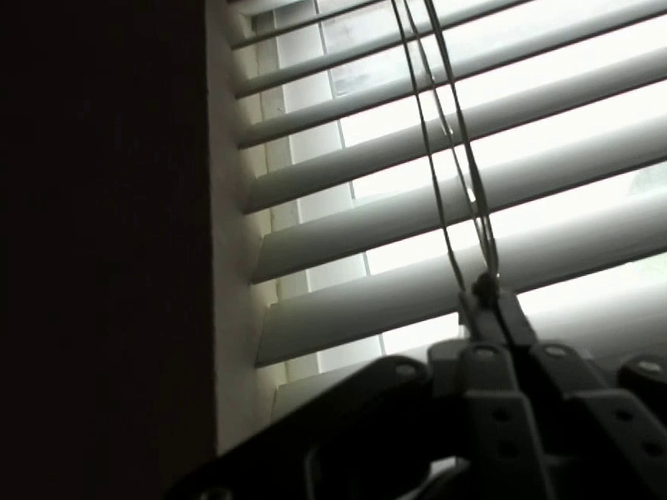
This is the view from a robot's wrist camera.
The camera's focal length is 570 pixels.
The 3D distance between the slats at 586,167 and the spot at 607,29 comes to 87 millimetres.
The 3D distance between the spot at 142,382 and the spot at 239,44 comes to 233 millimetres.
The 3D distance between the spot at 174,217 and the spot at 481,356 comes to 175 millimetres.
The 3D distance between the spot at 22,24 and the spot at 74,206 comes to 167 millimetres.
